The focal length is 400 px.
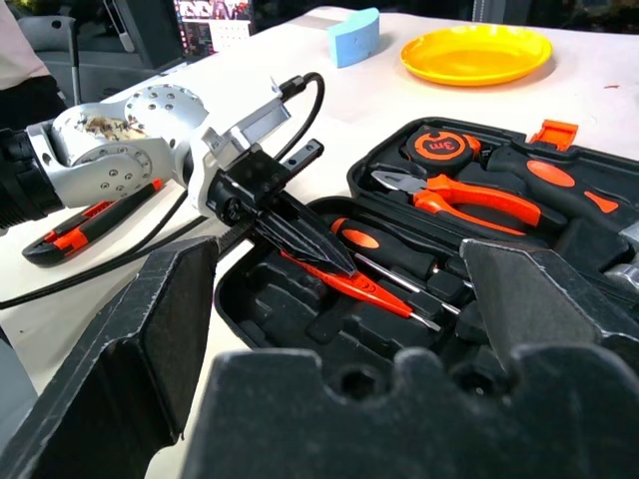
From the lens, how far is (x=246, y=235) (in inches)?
10.81

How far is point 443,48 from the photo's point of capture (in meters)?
0.56

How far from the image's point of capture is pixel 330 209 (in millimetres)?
306

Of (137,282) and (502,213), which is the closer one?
(137,282)

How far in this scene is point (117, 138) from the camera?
25.9 cm

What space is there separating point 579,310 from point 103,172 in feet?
0.89

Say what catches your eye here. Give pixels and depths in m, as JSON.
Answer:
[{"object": "pliers", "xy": [461, 193], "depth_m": 0.294}, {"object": "tester screwdriver", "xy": [365, 288], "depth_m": 0.247}]

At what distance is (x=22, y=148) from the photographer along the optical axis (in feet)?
0.81

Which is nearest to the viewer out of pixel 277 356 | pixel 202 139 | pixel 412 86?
pixel 277 356

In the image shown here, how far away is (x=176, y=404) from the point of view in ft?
0.22

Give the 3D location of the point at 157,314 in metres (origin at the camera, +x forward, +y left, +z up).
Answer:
(0.063, 0.025, -0.012)

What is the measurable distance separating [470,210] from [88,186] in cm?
26.6

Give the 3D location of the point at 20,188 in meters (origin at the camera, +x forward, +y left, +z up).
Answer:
(0.245, 0.185, 0.031)

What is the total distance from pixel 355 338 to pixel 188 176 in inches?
6.30

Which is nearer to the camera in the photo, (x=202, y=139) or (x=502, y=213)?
(x=202, y=139)

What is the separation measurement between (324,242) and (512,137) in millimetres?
200

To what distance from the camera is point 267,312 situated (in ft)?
0.86

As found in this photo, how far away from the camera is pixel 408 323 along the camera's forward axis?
0.23 m
